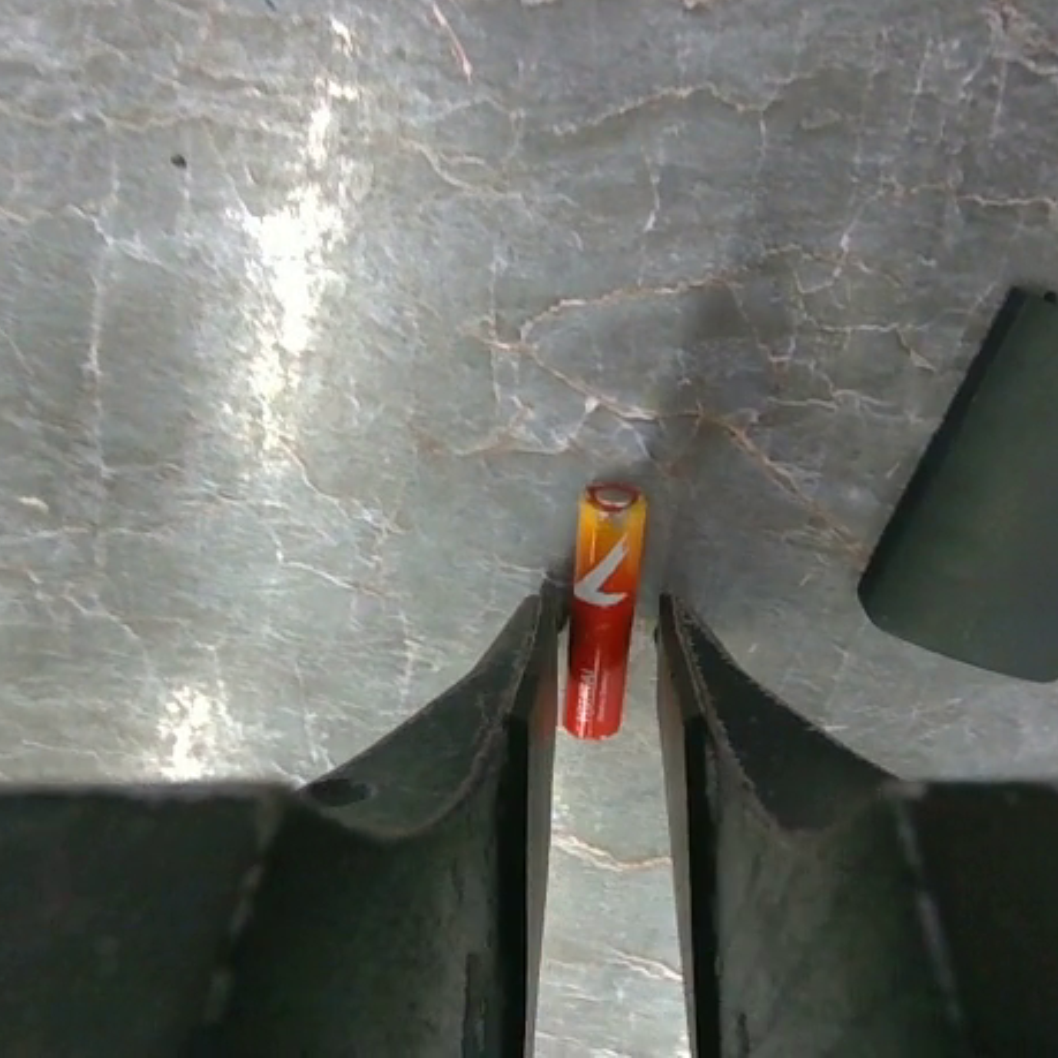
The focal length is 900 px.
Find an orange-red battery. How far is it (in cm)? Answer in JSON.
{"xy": [614, 510], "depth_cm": 13.7}
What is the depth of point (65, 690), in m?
0.163
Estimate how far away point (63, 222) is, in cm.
13.0
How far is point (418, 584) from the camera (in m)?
0.152
